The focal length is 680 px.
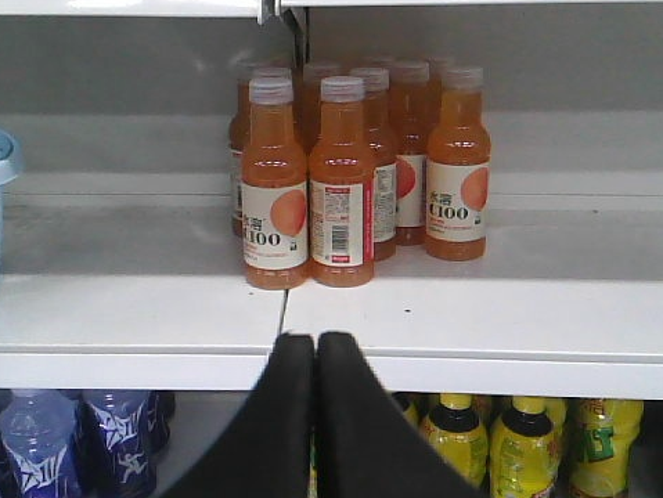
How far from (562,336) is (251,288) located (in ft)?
0.925

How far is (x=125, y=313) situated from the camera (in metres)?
0.617

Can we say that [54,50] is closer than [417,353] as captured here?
No

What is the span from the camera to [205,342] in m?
0.572

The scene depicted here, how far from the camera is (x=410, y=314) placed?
0.615 metres

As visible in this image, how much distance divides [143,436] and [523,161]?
55.7 centimetres

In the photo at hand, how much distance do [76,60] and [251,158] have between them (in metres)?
0.333

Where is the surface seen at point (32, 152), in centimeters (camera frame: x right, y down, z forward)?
(-37.7, -12.1, 85.3)

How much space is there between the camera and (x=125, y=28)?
79.6 centimetres

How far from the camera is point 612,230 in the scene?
79.9 cm

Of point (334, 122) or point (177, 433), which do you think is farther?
point (177, 433)

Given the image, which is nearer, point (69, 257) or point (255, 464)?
point (255, 464)

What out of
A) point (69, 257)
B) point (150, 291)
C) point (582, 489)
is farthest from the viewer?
point (582, 489)

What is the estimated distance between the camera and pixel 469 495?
0.073 metres

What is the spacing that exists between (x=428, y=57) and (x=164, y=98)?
0.324 m

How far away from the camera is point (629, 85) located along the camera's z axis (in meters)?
0.806

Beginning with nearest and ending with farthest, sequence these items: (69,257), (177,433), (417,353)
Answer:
1. (417,353)
2. (69,257)
3. (177,433)

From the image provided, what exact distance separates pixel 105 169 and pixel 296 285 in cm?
34.7

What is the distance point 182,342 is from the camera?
571 mm

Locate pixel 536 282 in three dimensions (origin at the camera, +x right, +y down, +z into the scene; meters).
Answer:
(0.197, 0.032, 0.672)

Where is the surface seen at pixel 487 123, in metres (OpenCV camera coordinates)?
(0.189, -0.152, 0.833)

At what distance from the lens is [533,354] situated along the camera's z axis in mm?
557

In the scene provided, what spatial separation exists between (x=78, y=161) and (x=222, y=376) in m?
0.430
